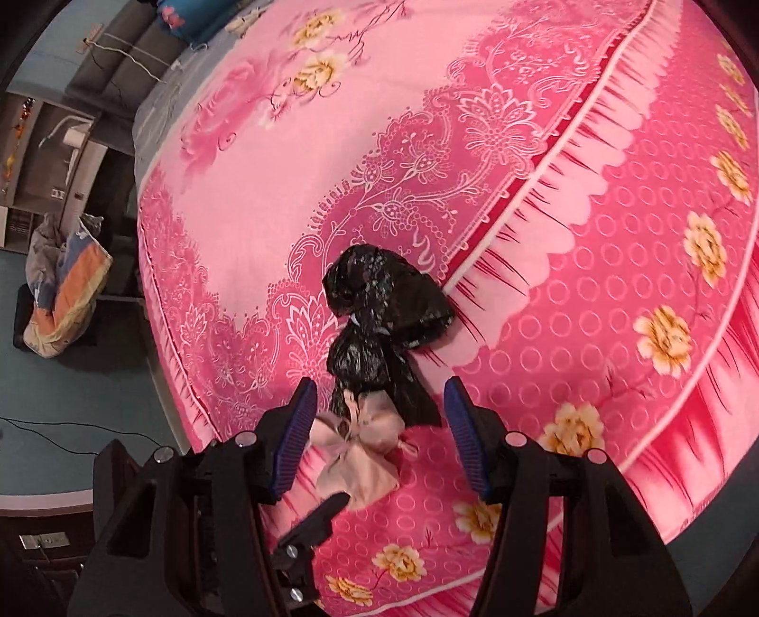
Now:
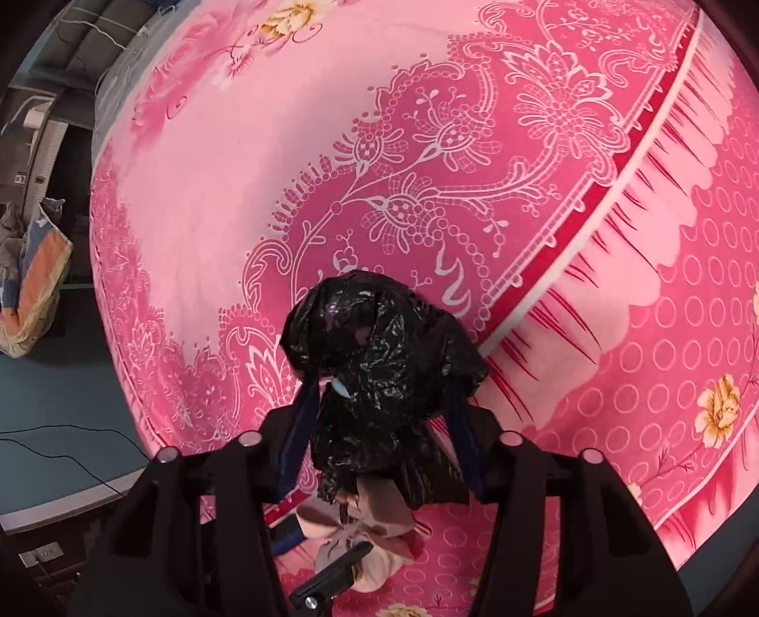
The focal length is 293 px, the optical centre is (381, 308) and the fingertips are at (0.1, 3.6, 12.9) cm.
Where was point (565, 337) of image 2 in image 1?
[501, 279]
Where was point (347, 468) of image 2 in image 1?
[354, 380]
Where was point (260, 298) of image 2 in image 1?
[300, 273]
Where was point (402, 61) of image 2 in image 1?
[394, 113]
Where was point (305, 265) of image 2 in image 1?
[332, 249]
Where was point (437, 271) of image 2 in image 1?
[413, 244]
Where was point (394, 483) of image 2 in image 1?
[386, 393]
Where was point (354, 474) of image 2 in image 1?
[357, 390]
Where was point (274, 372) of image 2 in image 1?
[307, 322]
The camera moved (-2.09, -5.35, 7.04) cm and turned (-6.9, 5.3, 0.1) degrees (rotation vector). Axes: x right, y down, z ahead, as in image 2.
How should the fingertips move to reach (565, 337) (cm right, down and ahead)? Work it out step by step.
In image 1: (501, 279)
Lens distortion: too large to triangulate
Estimated depth ≈ 11.0 cm
Right of the camera ≈ 8.1 cm
Down from the camera ≈ 1.3 cm
From the fingertips = (right, down, depth) - fingertips = (8.1, 1.3, 11.0) - (0.1, 3.6, 12.9) = (8.0, -2.3, -1.9) cm
If I closed now, would that point be between the fingertips? no
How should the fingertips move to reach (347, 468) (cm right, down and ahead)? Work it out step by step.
In image 1: (354, 380)
Lens distortion: too large to triangulate
Estimated depth ≈ 11.6 cm
Right of the camera ≈ -1.5 cm
Down from the camera ≈ 7.2 cm
From the fingertips = (right, down, depth) - fingertips = (-1.5, 7.2, 11.6) - (0.1, 3.6, 12.9) = (-1.6, 3.6, -1.3) cm
If I closed now, would that point be between the fingertips? no
